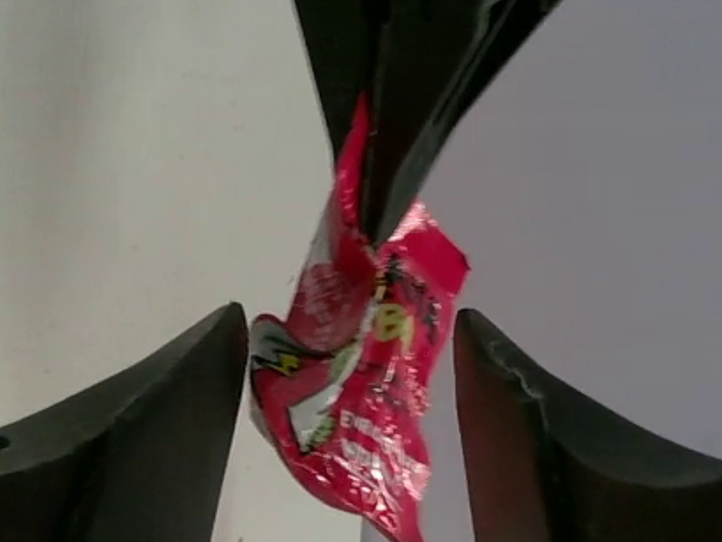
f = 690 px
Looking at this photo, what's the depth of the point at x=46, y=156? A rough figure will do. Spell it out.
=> Three hundred fifty-nine millimetres.
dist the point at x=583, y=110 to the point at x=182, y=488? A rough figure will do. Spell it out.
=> Six hundred thirty-five millimetres.
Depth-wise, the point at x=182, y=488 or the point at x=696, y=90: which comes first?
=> The point at x=182, y=488.
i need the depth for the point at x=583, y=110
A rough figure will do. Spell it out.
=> Six hundred fifty-nine millimetres.
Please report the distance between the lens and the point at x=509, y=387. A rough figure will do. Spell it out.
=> Ninety-seven millimetres.
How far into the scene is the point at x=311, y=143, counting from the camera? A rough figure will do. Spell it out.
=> Five hundred ninety-six millimetres.
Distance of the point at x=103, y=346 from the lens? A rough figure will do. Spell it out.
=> Four hundred millimetres.
